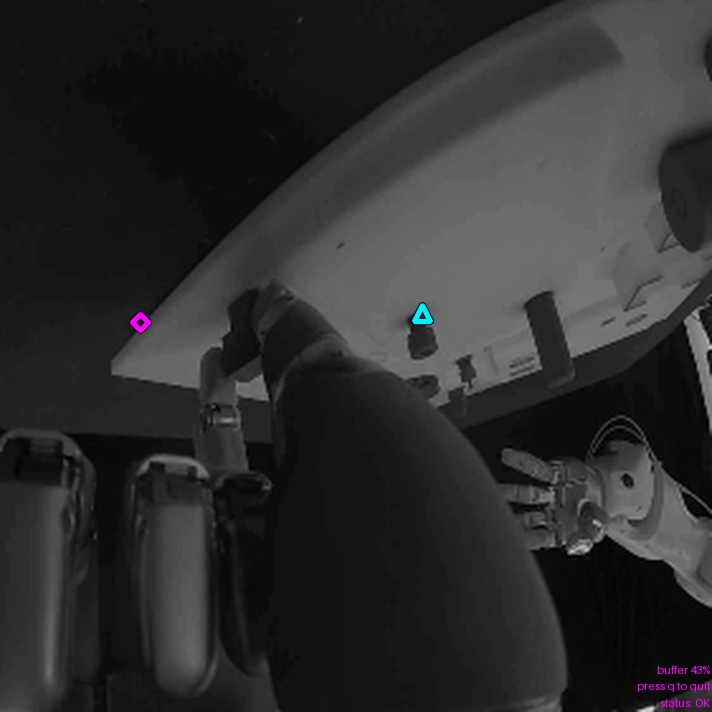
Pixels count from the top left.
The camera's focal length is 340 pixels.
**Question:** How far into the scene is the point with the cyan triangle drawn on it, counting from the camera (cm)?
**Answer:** 15.7cm

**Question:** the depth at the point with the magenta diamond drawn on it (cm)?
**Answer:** 13.5cm

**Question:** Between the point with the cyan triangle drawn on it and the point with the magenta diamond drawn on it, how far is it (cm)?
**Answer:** 12.9cm

